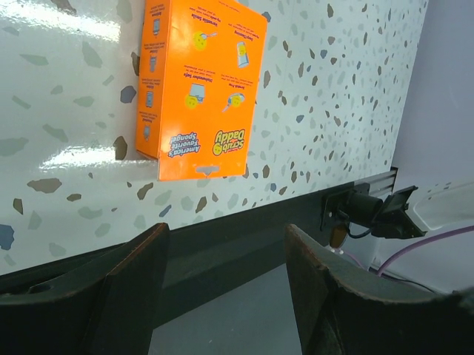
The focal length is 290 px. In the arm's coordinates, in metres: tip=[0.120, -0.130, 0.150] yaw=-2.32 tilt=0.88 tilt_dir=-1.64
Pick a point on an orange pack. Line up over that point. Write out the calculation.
Orange pack: pixel (203, 48)
Spot straight below the gripper: (114, 167)
Offset right in the picture ≈ 0.064 m
Offset up in the picture ≈ 0.095 m
Picture right, in the arm's axes = (cos(yaw), sin(yaw)) = (cos(-2.32), sin(-2.32)) = (-0.681, -0.732)
Picture up, in the arm's axes = (-sin(yaw), cos(yaw)) = (0.732, -0.681)
Move = offset right × picture right + offset up × picture up = 0.064 × (-0.681, -0.732) + 0.095 × (0.732, -0.681) = (0.026, -0.112) m
New position = tip + move = (0.120, -0.130) + (0.026, -0.112) = (0.146, -0.242) m
Length of the move = √(0.026² + (-0.112)²) = 0.115 m
Lined up to begin with (within 0.02 m)? 0.115 ≥ 0.02, so no
